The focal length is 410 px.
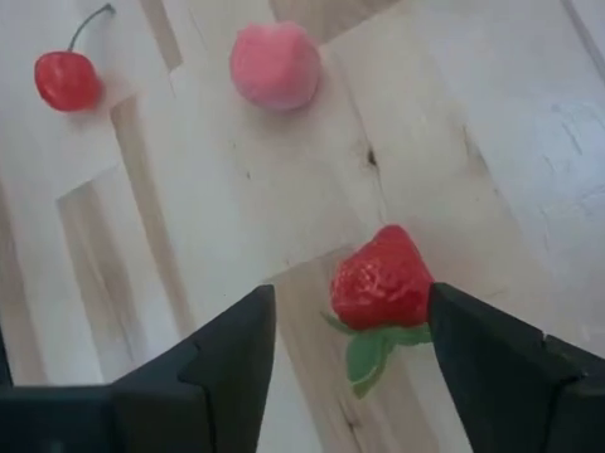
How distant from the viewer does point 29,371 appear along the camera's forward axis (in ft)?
0.645

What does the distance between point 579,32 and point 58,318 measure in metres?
0.236

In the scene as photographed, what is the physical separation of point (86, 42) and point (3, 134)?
0.067 meters

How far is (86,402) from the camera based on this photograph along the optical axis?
0.035m

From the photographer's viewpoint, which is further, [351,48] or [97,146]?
[97,146]

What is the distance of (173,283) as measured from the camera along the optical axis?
0.564ft

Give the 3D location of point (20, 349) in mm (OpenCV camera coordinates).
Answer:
(-136, 59, 199)

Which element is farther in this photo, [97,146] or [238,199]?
[97,146]

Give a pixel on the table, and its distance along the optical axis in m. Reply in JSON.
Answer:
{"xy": [502, 165], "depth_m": 0.132}

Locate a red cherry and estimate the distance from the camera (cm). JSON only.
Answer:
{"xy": [67, 78], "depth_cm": 17.7}

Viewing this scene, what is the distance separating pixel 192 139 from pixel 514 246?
0.130 metres

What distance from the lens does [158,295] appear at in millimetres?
174

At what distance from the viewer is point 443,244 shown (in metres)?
0.136

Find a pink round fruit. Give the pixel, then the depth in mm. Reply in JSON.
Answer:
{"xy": [272, 63], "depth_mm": 134}

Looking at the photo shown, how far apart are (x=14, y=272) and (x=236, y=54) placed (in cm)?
15.9

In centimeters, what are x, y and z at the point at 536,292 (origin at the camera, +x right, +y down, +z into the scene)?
(7.3, 2.1, 12.6)

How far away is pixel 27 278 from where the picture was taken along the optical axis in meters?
0.201

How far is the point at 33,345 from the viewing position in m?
0.197

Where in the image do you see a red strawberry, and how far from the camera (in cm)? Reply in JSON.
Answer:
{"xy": [378, 279], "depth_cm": 11.4}

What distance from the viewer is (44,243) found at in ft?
0.650
